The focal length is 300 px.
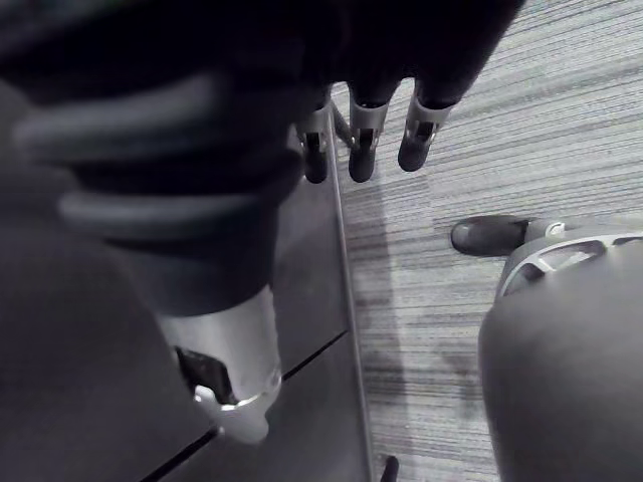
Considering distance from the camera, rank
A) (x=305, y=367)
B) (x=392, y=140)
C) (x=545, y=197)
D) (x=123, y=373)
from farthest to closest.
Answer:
(x=392, y=140) → (x=545, y=197) → (x=305, y=367) → (x=123, y=373)

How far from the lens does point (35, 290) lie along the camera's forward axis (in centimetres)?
9.2

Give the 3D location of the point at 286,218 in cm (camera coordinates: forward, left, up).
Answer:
(25.2, 2.3, 2.8)

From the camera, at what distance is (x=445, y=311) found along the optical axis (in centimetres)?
57.8

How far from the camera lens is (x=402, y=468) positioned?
607 mm

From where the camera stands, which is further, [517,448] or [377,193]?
[377,193]

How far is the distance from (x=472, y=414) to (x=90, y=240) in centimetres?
65.6

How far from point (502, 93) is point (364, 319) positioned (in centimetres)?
49.5

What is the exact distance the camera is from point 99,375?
10.6cm

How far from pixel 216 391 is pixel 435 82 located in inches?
3.97

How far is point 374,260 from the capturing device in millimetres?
638

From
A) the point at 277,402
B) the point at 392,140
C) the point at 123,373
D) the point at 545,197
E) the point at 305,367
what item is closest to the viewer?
the point at 123,373

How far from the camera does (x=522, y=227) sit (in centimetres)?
50.1

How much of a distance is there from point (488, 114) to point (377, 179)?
22.4 centimetres

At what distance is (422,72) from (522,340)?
0.122 m

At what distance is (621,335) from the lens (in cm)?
10.9

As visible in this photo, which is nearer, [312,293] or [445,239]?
[312,293]

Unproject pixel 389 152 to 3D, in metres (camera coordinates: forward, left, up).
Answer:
(0.626, -0.154, 0.206)

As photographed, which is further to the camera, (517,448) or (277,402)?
(277,402)

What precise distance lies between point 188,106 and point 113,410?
116 millimetres

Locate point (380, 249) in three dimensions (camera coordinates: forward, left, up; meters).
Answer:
(0.633, -0.138, 0.005)

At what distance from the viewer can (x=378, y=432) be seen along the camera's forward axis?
2.066 ft

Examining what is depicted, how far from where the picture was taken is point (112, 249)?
5.2cm
